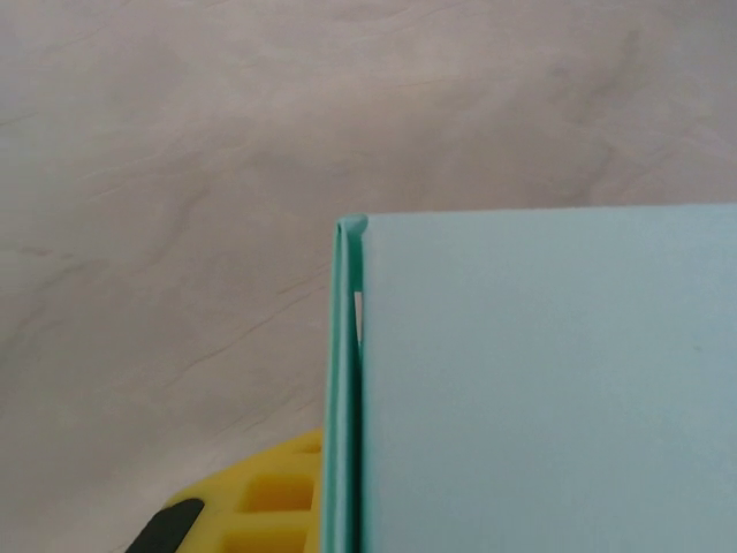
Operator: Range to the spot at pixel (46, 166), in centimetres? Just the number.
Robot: 18.3
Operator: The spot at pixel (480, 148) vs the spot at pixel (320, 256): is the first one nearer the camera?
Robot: Nope.
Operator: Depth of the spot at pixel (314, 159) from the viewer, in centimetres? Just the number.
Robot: 20.9
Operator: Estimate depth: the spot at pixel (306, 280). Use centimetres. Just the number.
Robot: 19.1
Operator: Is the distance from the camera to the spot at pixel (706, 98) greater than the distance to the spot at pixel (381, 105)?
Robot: Yep.
